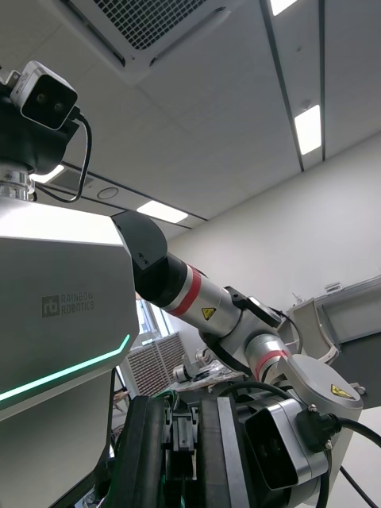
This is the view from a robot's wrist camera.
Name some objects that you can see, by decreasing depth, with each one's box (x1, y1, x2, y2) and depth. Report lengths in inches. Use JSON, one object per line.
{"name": "rectangular ceiling light", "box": [137, 201, 187, 224], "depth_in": 184.2}
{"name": "round ceiling speaker", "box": [97, 187, 119, 200], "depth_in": 152.2}
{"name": "rectangular ceiling light", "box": [294, 105, 321, 155], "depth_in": 144.2}
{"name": "rectangular ceiling light", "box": [271, 0, 297, 16], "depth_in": 83.2}
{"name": "white ceiling air conditioner", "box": [40, 0, 245, 84], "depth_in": 77.3}

